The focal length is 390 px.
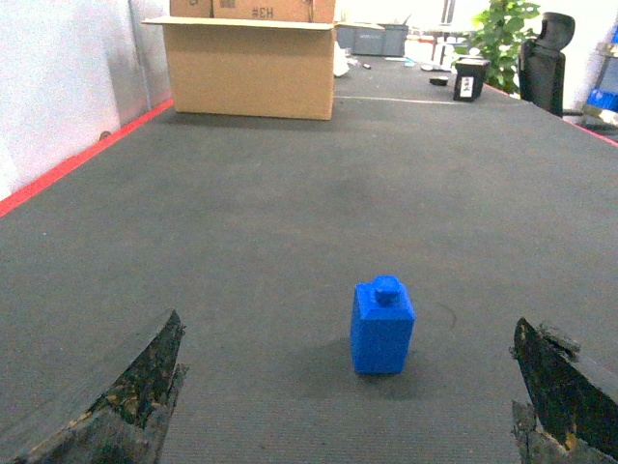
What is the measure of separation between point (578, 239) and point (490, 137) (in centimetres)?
55.2

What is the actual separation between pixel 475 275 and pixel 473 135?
0.69 metres

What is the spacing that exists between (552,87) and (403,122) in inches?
44.11

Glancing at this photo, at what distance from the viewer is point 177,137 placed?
94.7 cm

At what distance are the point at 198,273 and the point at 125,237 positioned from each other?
0.15 meters

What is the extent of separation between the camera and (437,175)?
795mm

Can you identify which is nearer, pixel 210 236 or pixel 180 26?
pixel 210 236

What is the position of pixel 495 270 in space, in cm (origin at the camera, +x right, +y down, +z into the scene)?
(23.0, 3.6, 50.5)

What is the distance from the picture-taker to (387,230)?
0.59 meters

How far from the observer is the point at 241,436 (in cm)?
30.5

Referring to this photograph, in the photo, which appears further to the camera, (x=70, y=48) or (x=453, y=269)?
(x=70, y=48)

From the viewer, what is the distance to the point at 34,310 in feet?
1.35

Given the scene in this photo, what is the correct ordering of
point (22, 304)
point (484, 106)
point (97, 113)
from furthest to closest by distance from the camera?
1. point (484, 106)
2. point (97, 113)
3. point (22, 304)

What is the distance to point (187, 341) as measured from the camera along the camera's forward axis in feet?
1.26

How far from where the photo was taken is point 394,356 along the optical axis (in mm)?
344

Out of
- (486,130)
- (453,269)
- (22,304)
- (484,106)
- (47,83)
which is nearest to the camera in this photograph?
(22,304)

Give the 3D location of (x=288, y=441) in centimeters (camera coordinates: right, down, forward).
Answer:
(-2.3, 15.5, 30.2)

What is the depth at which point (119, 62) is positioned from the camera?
981 mm

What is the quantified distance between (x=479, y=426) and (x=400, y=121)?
1.00 metres

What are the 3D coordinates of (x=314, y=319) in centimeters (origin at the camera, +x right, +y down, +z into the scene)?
(-0.4, 8.2, 41.5)

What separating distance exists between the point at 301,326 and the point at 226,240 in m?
0.20

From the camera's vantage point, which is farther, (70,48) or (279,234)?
(70,48)

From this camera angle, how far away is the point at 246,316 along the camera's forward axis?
1.362 ft
